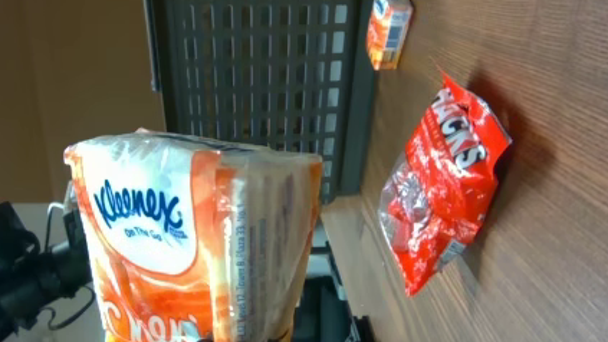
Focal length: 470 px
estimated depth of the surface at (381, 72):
59 centimeters.
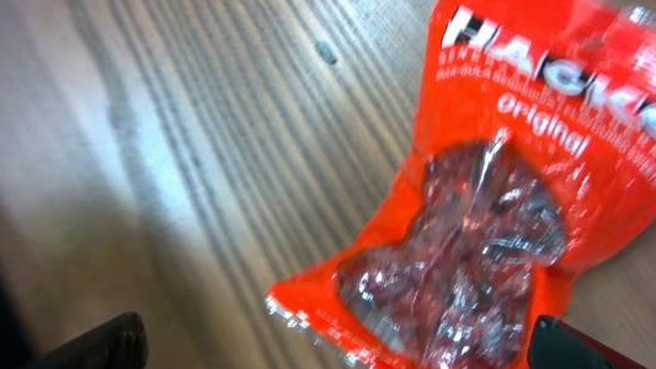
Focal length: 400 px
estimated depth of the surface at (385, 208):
16 centimeters.
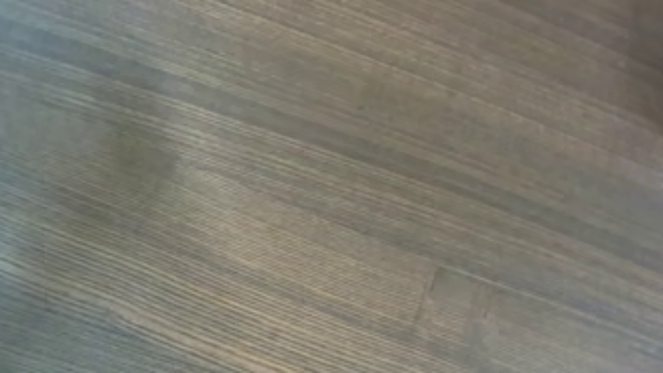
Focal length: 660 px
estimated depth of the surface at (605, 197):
44 centimeters.
